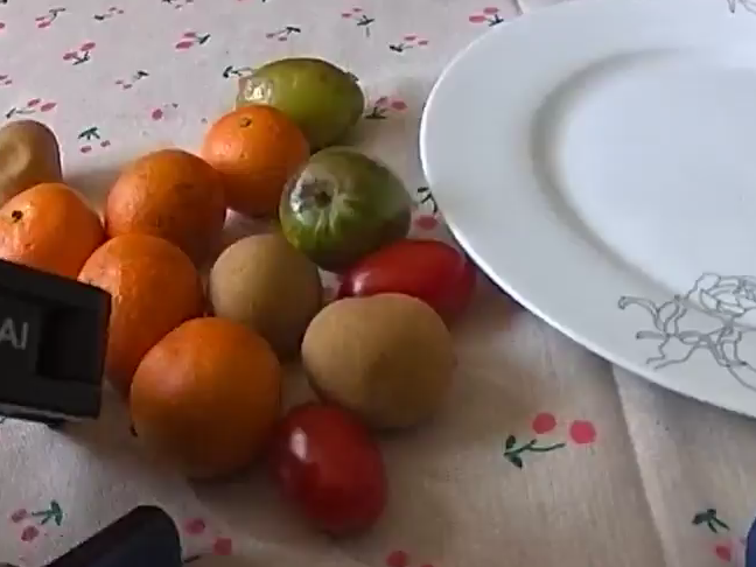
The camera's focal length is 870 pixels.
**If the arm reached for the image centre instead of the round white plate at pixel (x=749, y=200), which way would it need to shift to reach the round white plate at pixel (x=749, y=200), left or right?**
right

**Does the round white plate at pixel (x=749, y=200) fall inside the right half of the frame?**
yes

